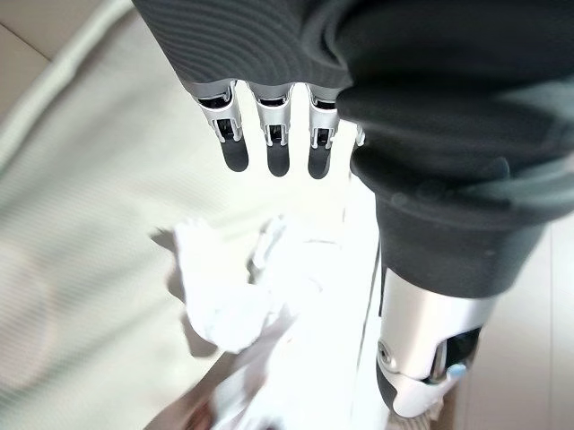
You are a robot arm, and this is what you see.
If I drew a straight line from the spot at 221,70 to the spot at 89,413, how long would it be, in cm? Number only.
31.2

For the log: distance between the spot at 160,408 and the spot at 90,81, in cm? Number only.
38.9

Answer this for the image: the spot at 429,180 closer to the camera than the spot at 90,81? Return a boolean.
true

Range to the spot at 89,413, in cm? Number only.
25.0

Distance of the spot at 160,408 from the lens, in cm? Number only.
28.6

